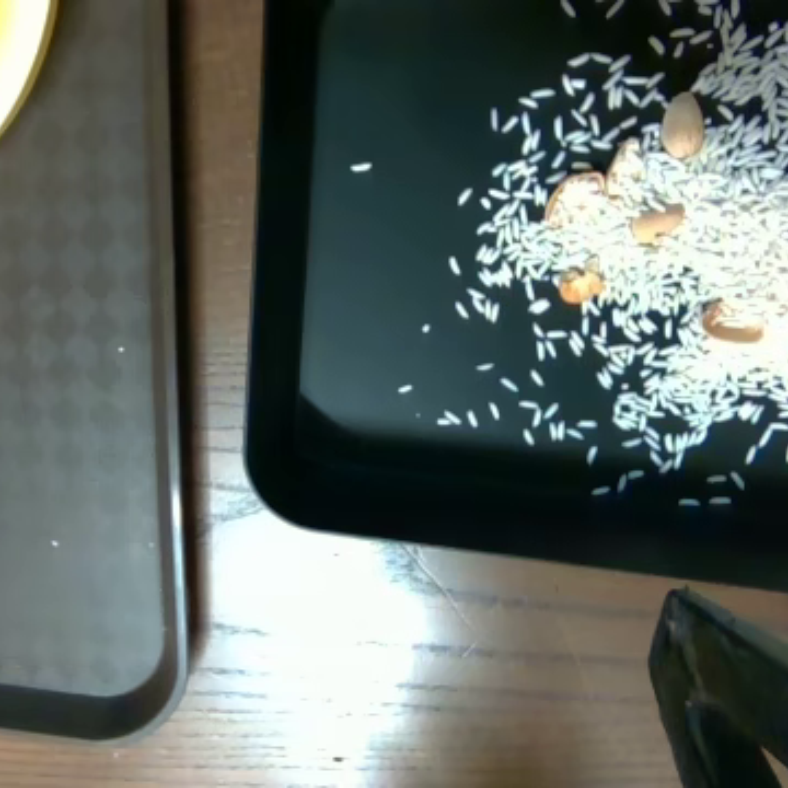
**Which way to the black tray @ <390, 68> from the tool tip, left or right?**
right

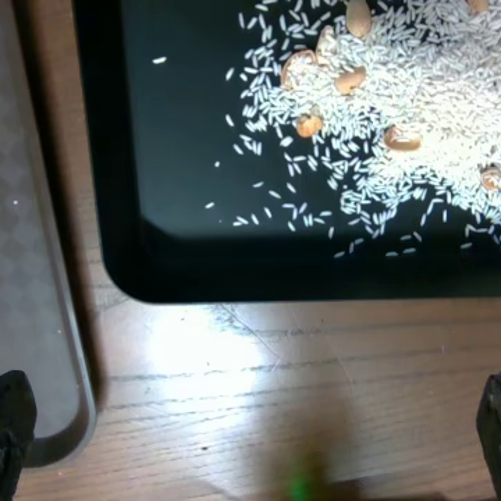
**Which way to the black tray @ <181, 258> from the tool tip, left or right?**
left

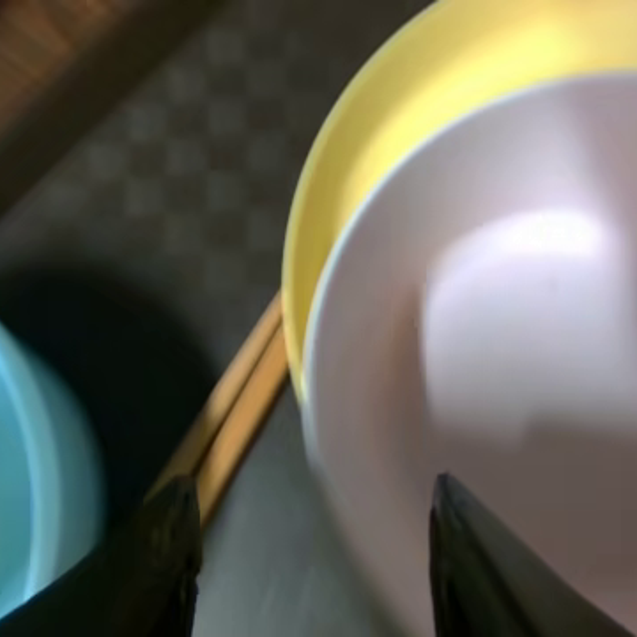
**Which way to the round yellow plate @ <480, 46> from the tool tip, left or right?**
right

